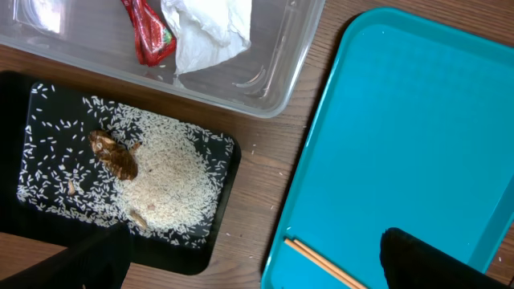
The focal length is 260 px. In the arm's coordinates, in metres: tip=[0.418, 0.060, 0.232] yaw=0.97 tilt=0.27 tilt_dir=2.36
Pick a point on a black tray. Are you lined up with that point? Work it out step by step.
Black tray: at (27, 223)
Where the gripper would land: (247, 136)
Gap right in the picture ≈ -0.281 m
Gap up in the picture ≈ -0.112 m
Picture right, in the arm's axes = (cos(yaw), sin(yaw)) = (cos(0.97), sin(0.97)) = (0.565, 0.825)
Picture up, in the arm's axes = (-sin(yaw), cos(yaw)) = (-0.825, 0.565)
Move = gap right × picture right + gap up × picture up = -0.281 × (0.565, 0.825) + (-0.112) × (-0.825, 0.565) = (-0.066, -0.295) m
Target = tip + move = (0.418, 0.060) + (-0.066, -0.295) = (0.352, -0.235) m
Distance to move = √((-0.066)² + (-0.295)²) = 0.302 m
Lined up (within 0.02 m)? 0.302 ≥ 0.02, so no
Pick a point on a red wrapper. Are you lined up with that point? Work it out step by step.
Red wrapper: at (156, 41)
Where the gripper would land: (247, 136)
Gap right in the picture ≈ -0.098 m
Gap up in the picture ≈ 0.106 m
Picture right, in the arm's axes = (cos(yaw), sin(yaw)) = (cos(0.97), sin(0.97)) = (0.565, 0.825)
Picture up, in the arm's axes = (-sin(yaw), cos(yaw)) = (-0.825, 0.565)
Move = gap right × picture right + gap up × picture up = -0.098 × (0.565, 0.825) + 0.106 × (-0.825, 0.565) = (-0.143, -0.021) m
Target = tip + move = (0.418, 0.060) + (-0.143, -0.021) = (0.275, 0.039) m
Distance to move = √((-0.143)² + (-0.021)²) = 0.145 m
Lined up (within 0.02 m)? 0.145 ≥ 0.02, so no
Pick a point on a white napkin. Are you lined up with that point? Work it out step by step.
White napkin: at (207, 22)
Where the gripper would land: (247, 136)
Gap right in the picture ≈ -0.041 m
Gap up in the picture ≈ 0.122 m
Picture right, in the arm's axes = (cos(yaw), sin(yaw)) = (cos(0.97), sin(0.97)) = (0.565, 0.825)
Picture up, in the arm's axes = (-sin(yaw), cos(yaw)) = (-0.825, 0.565)
Move = gap right × picture right + gap up × picture up = -0.041 × (0.565, 0.825) + 0.122 × (-0.825, 0.565) = (-0.124, 0.035) m
Target = tip + move = (0.418, 0.060) + (-0.124, 0.035) = (0.294, 0.095) m
Distance to move = √((-0.124)² + 0.035²) = 0.129 m
Lined up (within 0.02 m)? 0.129 ≥ 0.02, so no
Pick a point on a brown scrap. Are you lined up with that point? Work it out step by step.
Brown scrap: at (116, 159)
Where the gripper would land: (247, 136)
Gap right in the picture ≈ -0.154 m
Gap up in the picture ≈ -0.024 m
Picture right, in the arm's axes = (cos(yaw), sin(yaw)) = (cos(0.97), sin(0.97)) = (0.565, 0.825)
Picture up, in the arm's axes = (-sin(yaw), cos(yaw)) = (-0.825, 0.565)
Move = gap right × picture right + gap up × picture up = -0.154 × (0.565, 0.825) + (-0.024) × (-0.825, 0.565) = (-0.067, -0.141) m
Target = tip + move = (0.418, 0.060) + (-0.067, -0.141) = (0.351, -0.081) m
Distance to move = √((-0.067)² + (-0.141)²) = 0.156 m
Lined up (within 0.02 m)? 0.156 ≥ 0.02, so no
